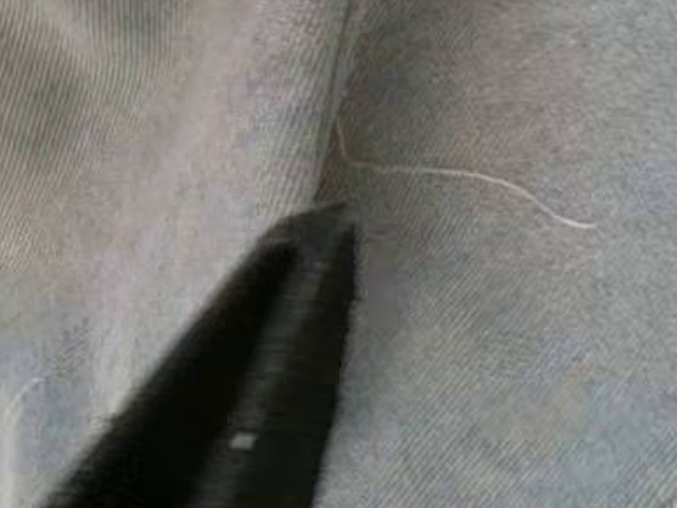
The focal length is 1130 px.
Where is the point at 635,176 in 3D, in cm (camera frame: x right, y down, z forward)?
(5.8, -1.6, 21.6)

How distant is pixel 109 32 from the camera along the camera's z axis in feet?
0.871

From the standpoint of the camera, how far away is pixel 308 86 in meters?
0.209

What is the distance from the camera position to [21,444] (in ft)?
0.927

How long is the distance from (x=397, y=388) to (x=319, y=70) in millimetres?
66

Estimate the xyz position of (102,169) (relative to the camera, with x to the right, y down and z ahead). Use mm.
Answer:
(-52, -19, 278)

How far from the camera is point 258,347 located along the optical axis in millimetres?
104

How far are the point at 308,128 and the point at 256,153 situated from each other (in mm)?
10

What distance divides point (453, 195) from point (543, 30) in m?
0.038

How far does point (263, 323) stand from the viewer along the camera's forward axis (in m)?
0.106

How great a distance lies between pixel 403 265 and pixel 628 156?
52 millimetres

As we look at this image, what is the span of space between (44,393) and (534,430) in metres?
0.121

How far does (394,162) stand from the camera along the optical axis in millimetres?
236

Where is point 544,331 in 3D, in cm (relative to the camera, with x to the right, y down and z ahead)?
(4.1, 1.5, 22.1)

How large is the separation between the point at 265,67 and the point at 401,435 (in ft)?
0.253

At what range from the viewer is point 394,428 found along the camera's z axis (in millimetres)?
232

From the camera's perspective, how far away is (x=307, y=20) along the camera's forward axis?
8.19 inches

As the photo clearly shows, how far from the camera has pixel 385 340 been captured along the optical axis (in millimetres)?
236
